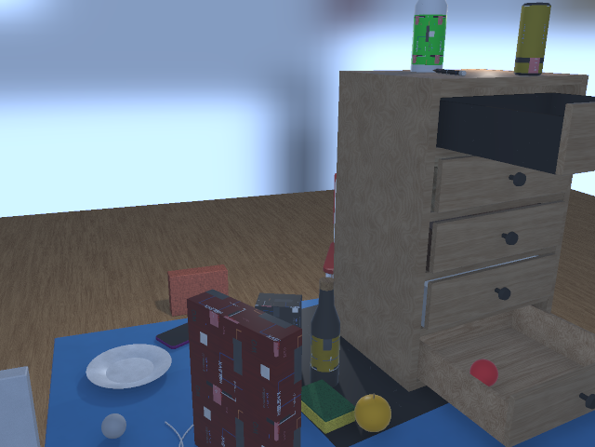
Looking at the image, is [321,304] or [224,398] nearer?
[224,398]

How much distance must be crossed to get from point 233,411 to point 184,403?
0.259m

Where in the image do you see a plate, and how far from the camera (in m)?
[128,366], 1.228 m

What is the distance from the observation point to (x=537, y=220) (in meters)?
1.182

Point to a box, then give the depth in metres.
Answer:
(243, 374), 0.851 metres

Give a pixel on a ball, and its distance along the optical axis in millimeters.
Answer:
(113, 426), 991 millimeters

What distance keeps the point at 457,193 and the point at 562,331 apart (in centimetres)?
45.7

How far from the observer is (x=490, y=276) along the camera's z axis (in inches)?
45.62

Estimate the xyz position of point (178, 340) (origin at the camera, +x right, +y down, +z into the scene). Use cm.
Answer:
(-28.0, 27.6, 132.9)

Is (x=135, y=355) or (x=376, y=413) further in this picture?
(x=135, y=355)

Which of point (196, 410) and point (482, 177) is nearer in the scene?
point (196, 410)

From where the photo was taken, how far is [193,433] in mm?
1025

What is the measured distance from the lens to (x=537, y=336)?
1311mm

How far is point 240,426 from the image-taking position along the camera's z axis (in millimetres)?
886

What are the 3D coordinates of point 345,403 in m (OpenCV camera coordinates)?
(0.090, 0.340, 1.062)

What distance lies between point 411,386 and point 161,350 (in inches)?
21.88

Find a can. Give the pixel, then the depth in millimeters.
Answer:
(532, 38), 1083 millimeters

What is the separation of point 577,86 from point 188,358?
1.016m

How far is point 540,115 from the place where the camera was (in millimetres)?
821

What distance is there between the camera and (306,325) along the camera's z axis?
1.422 metres

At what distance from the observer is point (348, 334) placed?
52.80 inches
